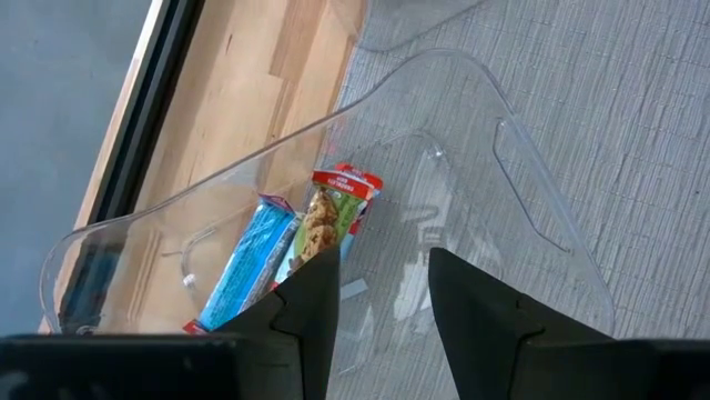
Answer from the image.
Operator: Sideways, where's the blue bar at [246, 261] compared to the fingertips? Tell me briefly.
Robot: Roughly 9 cm left for the blue bar at [246, 261].
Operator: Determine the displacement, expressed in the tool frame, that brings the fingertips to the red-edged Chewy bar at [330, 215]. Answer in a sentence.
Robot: In the end effector's frame, the offset from the fingertips to the red-edged Chewy bar at [330, 215] is 3 cm left, 4 cm down and 13 cm forward.
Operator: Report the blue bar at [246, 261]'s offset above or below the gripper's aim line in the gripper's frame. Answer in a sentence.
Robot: In the end effector's frame, the vertical correction needed to align with the blue bar at [246, 261] is 7 cm down.
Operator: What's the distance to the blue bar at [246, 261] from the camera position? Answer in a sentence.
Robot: It's roughly 25 cm from the lens.
